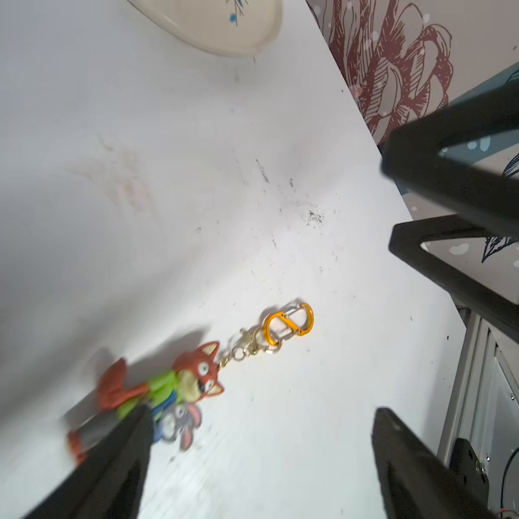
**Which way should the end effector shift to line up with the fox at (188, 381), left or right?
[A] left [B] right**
A

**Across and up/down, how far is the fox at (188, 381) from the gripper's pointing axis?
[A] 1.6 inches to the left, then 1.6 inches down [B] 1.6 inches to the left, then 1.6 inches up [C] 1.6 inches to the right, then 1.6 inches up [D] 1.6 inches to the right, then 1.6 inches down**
A

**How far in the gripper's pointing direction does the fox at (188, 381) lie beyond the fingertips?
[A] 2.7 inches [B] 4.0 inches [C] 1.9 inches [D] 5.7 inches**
C

